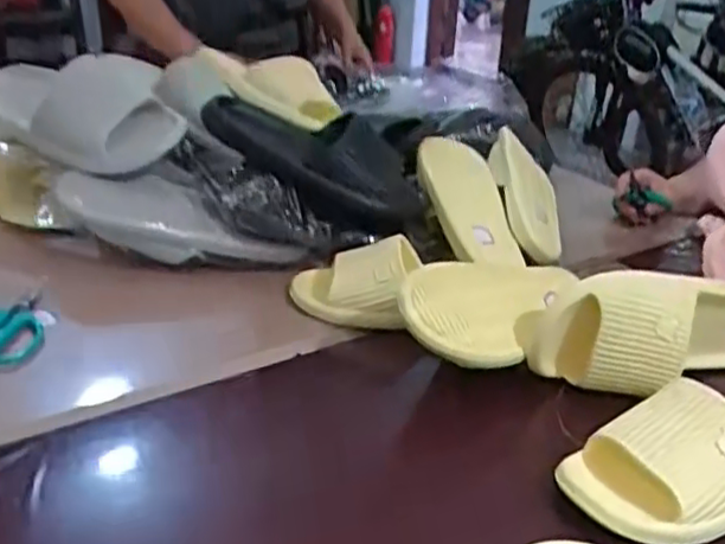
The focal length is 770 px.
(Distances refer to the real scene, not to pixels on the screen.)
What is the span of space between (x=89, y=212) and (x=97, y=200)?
0.022m

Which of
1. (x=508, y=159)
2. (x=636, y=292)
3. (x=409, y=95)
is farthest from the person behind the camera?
(x=409, y=95)

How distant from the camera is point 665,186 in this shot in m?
1.086

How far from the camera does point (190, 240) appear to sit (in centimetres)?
85.1

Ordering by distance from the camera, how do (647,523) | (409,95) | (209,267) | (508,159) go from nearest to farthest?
(647,523) → (209,267) → (508,159) → (409,95)

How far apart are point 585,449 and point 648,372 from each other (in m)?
0.131

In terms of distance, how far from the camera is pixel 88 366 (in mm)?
705

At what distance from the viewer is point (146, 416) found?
0.647 metres

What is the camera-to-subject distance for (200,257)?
2.869 feet

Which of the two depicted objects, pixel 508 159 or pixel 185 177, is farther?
pixel 508 159

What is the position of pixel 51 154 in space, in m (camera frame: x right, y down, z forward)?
(-0.354, -0.134, 0.904)

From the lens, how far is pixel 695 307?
0.678 m

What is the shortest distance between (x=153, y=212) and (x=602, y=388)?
1.648 feet

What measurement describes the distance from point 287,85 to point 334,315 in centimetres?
27.2

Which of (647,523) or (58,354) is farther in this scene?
(58,354)

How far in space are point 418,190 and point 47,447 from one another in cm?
49.6

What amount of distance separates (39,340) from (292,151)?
328 mm

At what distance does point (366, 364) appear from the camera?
74.8 centimetres

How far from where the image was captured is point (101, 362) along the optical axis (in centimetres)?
71.0

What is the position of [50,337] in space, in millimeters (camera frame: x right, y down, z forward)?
(-293, 62, 745)

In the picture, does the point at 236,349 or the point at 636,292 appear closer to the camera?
the point at 636,292

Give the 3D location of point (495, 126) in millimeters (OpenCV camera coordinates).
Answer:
(210, -230, 1199)

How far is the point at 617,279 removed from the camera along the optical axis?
663 millimetres
